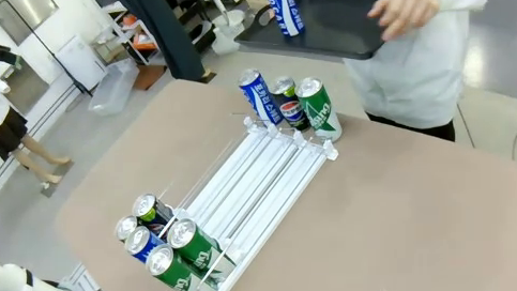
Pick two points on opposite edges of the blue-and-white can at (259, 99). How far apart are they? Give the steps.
Actual size: about 13.0 cm
Opposite edges: (245, 70), (272, 123)
Size in the image = sqrt((272 - 245)^2 + (123 - 70)^2) = 59 px
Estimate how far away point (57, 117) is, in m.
3.990
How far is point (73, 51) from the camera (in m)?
3.500
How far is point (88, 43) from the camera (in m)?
3.892
